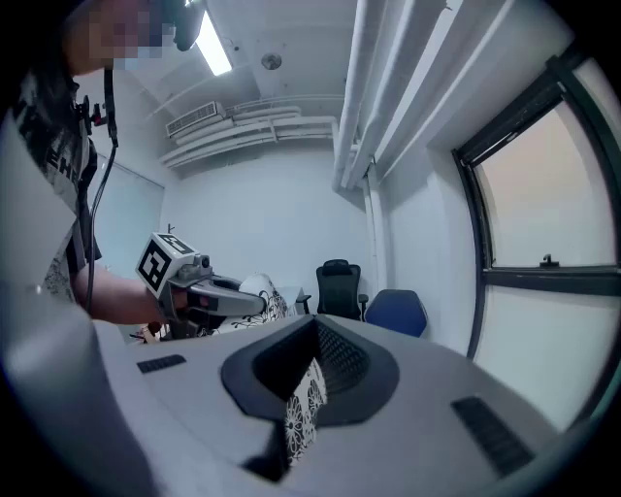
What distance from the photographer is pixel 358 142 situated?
1.503 m

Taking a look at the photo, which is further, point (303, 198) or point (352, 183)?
point (303, 198)

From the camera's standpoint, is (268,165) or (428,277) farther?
(268,165)

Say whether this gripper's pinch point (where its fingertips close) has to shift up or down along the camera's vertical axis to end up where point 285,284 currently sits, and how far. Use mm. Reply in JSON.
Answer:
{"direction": "down", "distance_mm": 454}

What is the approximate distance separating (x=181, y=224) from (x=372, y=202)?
9.536 feet

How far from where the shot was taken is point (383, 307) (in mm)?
1008

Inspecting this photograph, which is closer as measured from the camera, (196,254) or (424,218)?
(196,254)

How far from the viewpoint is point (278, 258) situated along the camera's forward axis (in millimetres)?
1892

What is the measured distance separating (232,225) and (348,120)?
191.0cm

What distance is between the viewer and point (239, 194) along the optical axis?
1.981 meters

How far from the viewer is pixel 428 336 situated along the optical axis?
83.6 centimetres

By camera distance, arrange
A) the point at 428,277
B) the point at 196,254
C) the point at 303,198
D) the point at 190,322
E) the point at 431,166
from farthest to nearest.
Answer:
the point at 303,198 > the point at 428,277 > the point at 431,166 > the point at 196,254 > the point at 190,322

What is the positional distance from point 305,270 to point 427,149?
1728 mm

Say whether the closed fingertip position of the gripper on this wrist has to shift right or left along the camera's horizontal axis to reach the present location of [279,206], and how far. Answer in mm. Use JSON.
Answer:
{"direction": "left", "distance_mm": 448}

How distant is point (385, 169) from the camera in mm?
1378

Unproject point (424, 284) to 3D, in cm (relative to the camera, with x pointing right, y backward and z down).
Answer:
(85.2, -94.4, 29.6)

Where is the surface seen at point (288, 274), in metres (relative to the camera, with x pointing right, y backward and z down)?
(-0.320, -1.873, 0.364)

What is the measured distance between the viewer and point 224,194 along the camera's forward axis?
1.996 meters

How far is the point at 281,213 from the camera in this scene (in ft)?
6.322

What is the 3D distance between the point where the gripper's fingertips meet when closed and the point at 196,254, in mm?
205

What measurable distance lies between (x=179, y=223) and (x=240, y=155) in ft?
5.175

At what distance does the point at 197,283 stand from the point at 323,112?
7.223 feet

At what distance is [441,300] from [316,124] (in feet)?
7.386

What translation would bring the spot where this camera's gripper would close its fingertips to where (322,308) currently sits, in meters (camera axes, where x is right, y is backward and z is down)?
(0.116, -1.500, 0.660)

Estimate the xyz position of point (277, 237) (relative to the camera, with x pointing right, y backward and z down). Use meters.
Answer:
(-0.481, -1.911, -0.120)

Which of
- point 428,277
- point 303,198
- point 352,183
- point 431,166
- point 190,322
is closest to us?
point 190,322

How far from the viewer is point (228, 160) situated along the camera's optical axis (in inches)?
79.99
